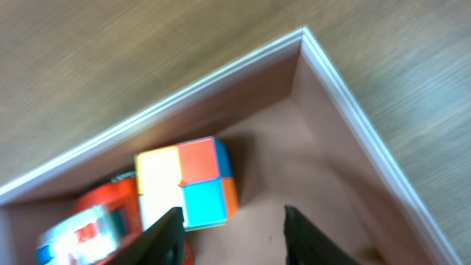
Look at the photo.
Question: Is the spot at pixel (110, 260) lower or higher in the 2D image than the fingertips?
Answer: lower

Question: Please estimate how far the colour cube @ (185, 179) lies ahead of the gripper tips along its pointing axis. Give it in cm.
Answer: 5.3

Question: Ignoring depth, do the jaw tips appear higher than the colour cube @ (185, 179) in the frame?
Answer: no

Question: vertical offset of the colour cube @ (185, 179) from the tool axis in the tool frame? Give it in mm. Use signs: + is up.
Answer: -21

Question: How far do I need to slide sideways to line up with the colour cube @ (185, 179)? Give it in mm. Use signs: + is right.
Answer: -31

